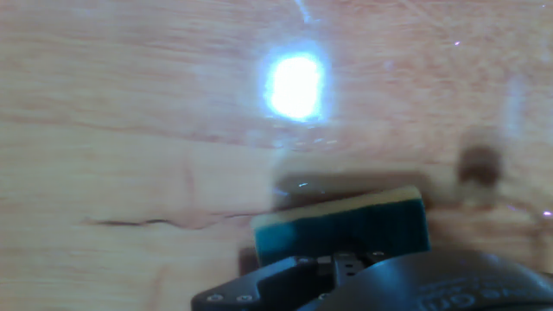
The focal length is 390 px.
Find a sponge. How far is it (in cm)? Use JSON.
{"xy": [375, 221], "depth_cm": 20.2}
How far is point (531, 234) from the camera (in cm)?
24.1
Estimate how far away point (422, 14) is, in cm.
23.2
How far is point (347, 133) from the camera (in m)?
0.239
